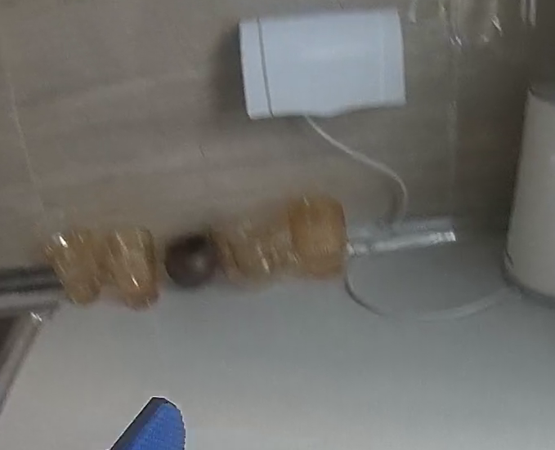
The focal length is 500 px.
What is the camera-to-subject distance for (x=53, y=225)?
2.350 feet

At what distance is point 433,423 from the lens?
1.413ft

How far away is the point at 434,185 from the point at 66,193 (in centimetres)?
52.9

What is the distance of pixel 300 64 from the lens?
560 millimetres

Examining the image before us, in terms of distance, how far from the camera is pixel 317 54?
556 mm

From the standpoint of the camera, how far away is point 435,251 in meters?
0.690

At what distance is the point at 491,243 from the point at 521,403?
1.021 feet

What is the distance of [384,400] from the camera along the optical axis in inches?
18.42

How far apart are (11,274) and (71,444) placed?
0.389 metres

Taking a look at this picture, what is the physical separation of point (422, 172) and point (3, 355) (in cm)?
63.2

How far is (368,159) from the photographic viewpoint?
2.177 feet

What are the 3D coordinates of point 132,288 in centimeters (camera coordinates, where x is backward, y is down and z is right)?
(-66.6, 8.3, -20.0)

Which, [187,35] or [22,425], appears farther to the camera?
[187,35]

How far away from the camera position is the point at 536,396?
0.431 metres

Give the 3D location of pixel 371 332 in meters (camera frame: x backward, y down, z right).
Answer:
(-0.561, 0.123, 0.106)

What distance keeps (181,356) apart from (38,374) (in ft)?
0.658

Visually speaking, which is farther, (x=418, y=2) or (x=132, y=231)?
(x=132, y=231)

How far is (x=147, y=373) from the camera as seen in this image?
55.3 centimetres

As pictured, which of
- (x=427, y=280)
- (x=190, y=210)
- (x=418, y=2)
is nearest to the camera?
(x=418, y=2)

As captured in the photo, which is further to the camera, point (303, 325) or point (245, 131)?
point (245, 131)

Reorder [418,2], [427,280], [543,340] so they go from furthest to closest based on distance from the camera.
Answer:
1. [427,280]
2. [418,2]
3. [543,340]

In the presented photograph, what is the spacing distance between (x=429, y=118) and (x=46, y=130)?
525 mm

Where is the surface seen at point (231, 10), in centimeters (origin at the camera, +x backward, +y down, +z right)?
(-57.8, -26.1, -6.6)
